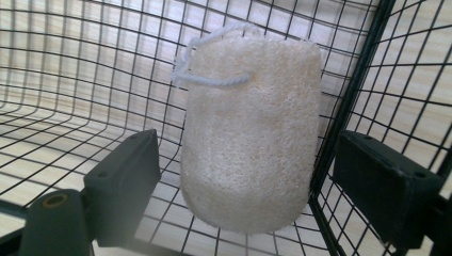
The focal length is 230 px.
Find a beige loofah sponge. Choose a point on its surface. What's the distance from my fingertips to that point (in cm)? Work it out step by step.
Where the fingertips would meet: pixel (243, 141), depth ≈ 11.2 cm
Beige loofah sponge: pixel (249, 141), depth ≈ 8.7 cm
Forward = object depth − fingertip depth = 8.7 − 11.2 = -2.5 cm
Right of the fingertips ≈ 0.0 cm
Down from the fingertips ≈ -0.1 cm
Straight-line distance = √(forward² + right² + down²) = √((-2.5)² + 0.0² + (-0.1)²) = 2.5 cm
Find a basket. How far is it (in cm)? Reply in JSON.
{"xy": [90, 51], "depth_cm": 15.4}
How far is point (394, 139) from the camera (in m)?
0.14
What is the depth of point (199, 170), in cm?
9.4
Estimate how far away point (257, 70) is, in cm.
8.5
